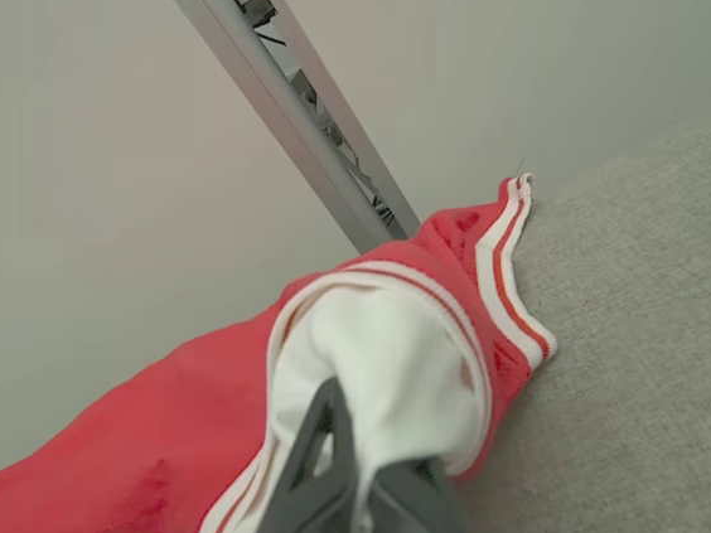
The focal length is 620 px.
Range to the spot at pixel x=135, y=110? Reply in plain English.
Somewhere near 52.7 centimetres.
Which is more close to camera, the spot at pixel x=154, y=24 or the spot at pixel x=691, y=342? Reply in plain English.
The spot at pixel x=691, y=342 is nearer.
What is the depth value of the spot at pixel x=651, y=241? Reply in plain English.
It's about 25.2 centimetres away.
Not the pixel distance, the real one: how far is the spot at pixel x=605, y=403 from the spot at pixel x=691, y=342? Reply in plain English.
Straight line: 3.6 centimetres.
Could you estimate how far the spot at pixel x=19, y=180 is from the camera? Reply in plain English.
Estimated at 56.1 centimetres.
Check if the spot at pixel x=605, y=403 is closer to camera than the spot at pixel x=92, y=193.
Yes
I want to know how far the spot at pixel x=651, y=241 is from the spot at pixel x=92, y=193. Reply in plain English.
Looks like 48.1 centimetres.
